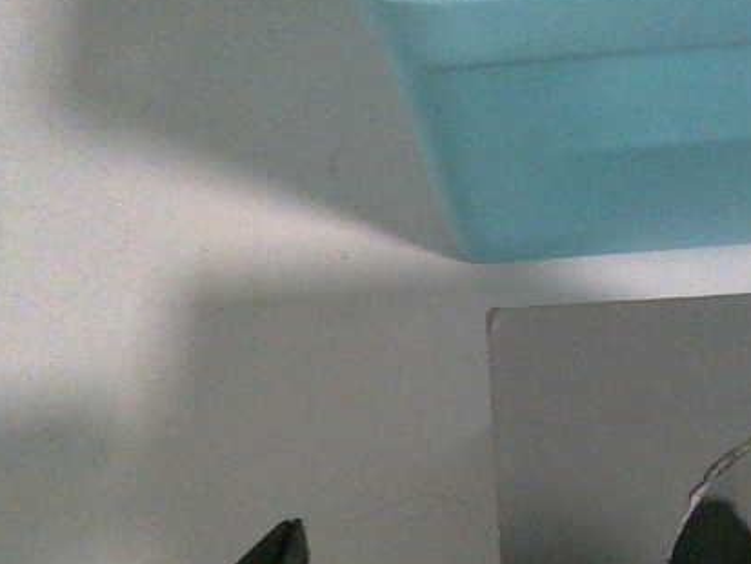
Operator: Horizontal and vertical move so the jaws point at the blue box near (693, 111)? Use m. Reply in plain English.
Robot: Move the gripper 0.030 m to the right and 0.048 m up.
Operator: Could you tell me the side and height adjustment to line the gripper up with the round-recess cube near (639, 402)? Use m. Reply in plain English.
Robot: 0.015 m to the right and 0.020 m up to line up with the round-recess cube near (639, 402).
Operator: 0.02 m forward along the gripper axis — would that still leave it short of the blue box near (693, 111)? (yes/no)
Robot: yes
Operator: From where this photo was taken, how far away is the round-recess cube near (639, 402)? Use m. Reply in plain English.
Robot: It's 0.093 m away.
